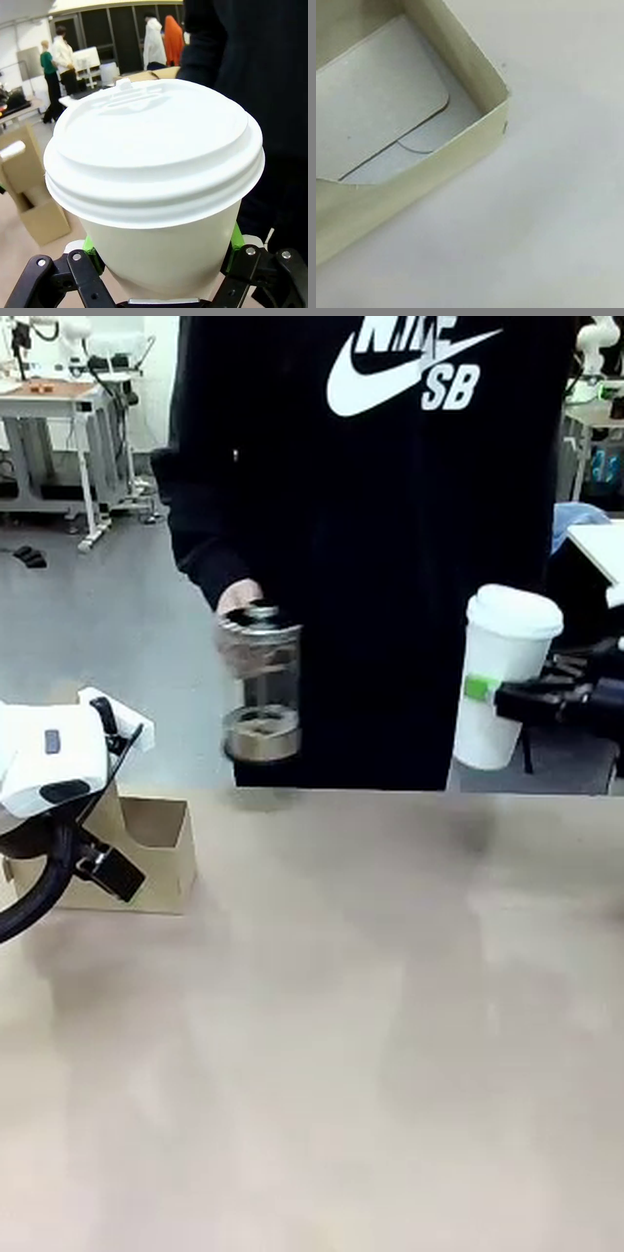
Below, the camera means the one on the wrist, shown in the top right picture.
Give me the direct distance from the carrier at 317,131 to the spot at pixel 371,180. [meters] 0.04
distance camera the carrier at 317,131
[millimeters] 254
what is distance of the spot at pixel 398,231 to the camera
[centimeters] 24
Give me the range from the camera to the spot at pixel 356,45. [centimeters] 26
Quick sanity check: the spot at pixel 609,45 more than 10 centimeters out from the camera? yep
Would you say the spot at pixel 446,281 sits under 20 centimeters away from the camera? nope
